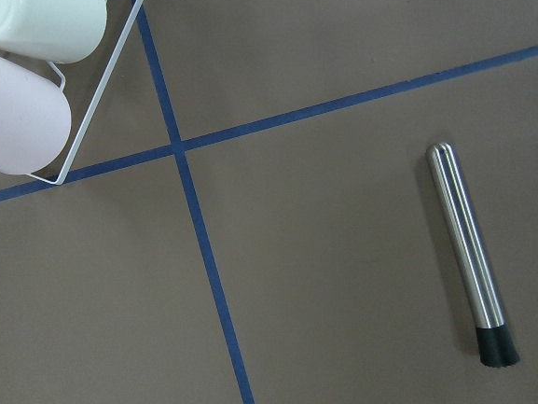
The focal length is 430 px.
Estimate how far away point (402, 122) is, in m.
0.422
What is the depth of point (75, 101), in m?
0.401
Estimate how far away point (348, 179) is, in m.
0.414
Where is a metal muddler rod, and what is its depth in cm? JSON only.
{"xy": [495, 345], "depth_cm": 38.9}
